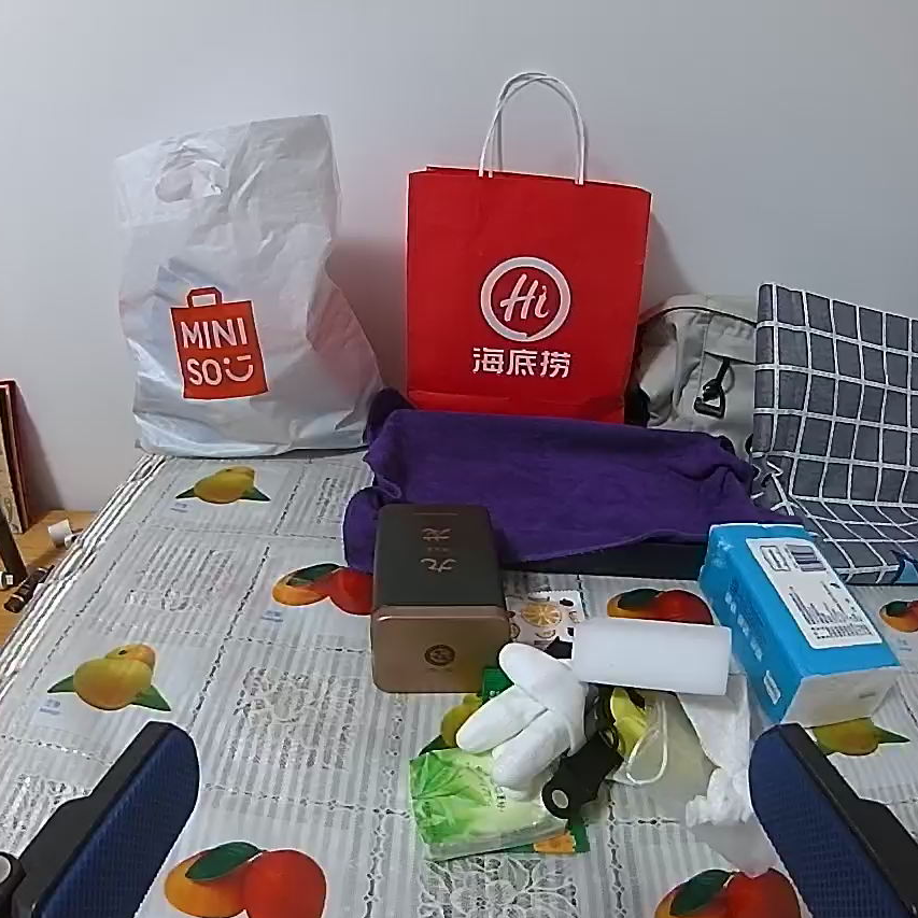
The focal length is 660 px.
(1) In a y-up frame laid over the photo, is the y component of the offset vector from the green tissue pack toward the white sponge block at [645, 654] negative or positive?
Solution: positive
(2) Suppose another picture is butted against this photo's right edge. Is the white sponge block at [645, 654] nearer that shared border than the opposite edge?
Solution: yes
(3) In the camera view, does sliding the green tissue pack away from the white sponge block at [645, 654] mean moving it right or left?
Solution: left
